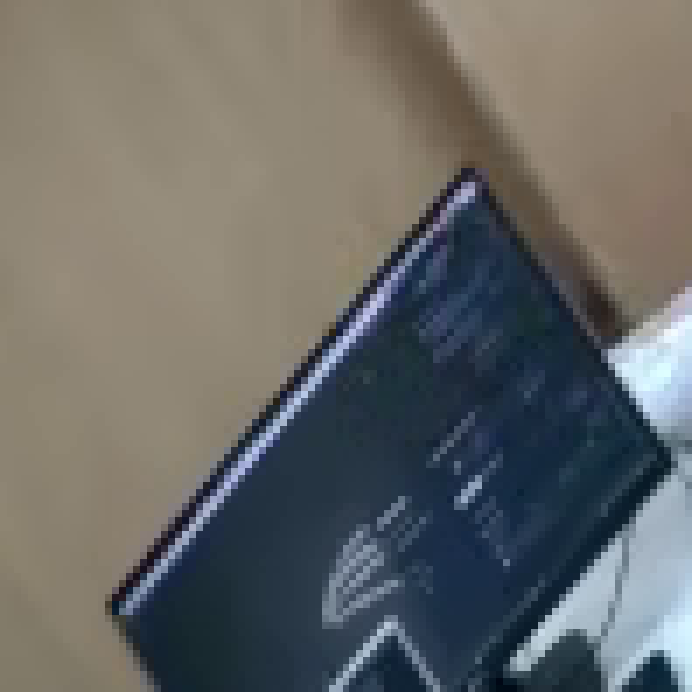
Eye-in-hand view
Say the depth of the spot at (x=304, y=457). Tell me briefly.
In camera coordinates, the spot at (x=304, y=457) has a depth of 1.045 m.
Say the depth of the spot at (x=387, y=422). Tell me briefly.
In camera coordinates, the spot at (x=387, y=422) has a depth of 1.028 m.
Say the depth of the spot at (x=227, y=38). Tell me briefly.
In camera coordinates, the spot at (x=227, y=38) has a depth of 2.681 m.
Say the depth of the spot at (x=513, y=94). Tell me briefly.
In camera coordinates, the spot at (x=513, y=94) has a depth of 2.487 m.
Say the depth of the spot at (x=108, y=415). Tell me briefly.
In camera coordinates, the spot at (x=108, y=415) has a depth of 2.708 m.
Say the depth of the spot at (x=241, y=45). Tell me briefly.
In camera coordinates, the spot at (x=241, y=45) has a depth of 2.681 m.
